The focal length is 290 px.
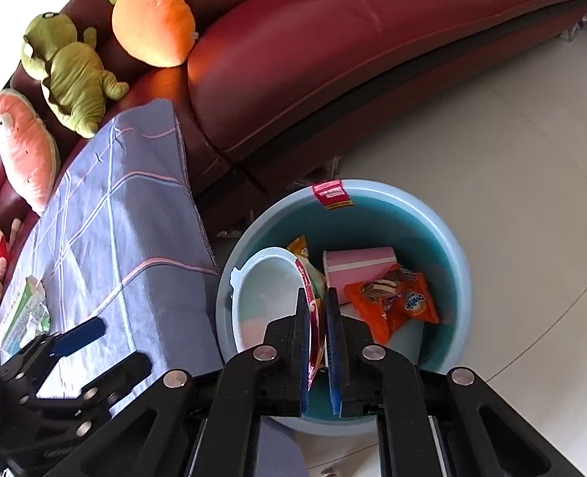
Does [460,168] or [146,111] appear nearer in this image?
[146,111]

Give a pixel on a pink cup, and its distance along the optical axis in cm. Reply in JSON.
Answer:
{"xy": [360, 268], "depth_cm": 32.3}

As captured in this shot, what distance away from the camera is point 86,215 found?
0.367m

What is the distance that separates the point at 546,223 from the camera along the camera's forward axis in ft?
1.659

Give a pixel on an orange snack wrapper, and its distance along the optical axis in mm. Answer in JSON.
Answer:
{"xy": [393, 306], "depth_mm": 281}

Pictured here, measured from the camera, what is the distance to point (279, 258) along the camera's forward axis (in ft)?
0.404

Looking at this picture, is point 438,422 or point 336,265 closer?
point 438,422

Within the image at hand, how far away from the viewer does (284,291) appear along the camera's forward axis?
130 millimetres

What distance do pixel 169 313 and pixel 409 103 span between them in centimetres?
65.8

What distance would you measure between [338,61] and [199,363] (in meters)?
0.504

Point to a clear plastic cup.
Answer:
[268,293]

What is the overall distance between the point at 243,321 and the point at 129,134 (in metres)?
0.444

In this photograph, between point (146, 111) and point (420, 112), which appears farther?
point (420, 112)

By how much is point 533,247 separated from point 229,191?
736mm

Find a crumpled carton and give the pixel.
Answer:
[24,317]

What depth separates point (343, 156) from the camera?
0.804m

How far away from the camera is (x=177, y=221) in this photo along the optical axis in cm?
34.3

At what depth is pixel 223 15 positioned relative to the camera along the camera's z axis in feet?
2.229

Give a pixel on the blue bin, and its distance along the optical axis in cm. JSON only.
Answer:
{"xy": [454, 270], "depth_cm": 20.4}

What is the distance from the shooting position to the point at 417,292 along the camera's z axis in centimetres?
29.7

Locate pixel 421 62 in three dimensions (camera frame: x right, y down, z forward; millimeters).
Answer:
(274, -384, 496)

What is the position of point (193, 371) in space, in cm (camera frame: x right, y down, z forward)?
(-8.3, 10.9, 20.8)
